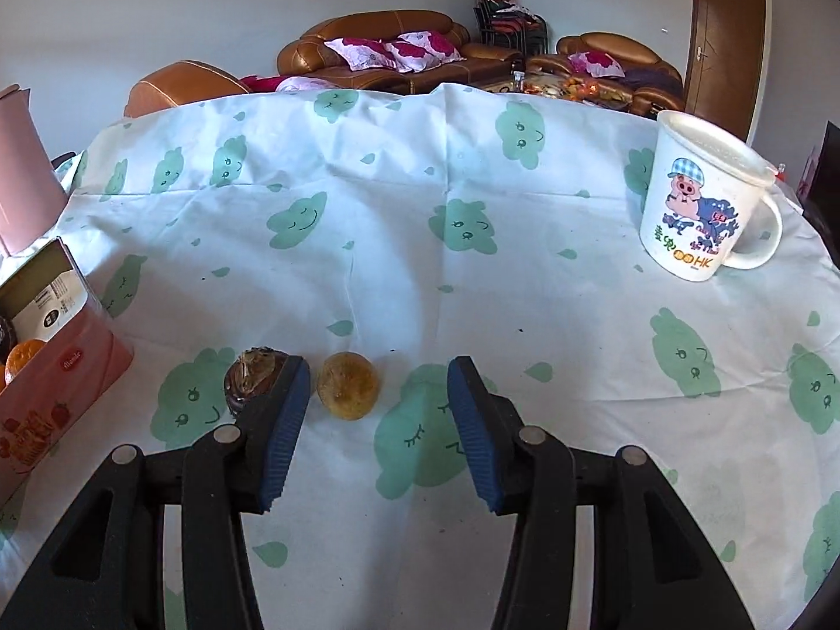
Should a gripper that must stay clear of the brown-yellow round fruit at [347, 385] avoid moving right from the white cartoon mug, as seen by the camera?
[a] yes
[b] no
b
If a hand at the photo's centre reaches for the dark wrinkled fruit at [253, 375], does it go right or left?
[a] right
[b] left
b
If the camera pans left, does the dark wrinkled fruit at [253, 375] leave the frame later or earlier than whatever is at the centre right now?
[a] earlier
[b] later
b
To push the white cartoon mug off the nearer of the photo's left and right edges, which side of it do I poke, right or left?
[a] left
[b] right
a
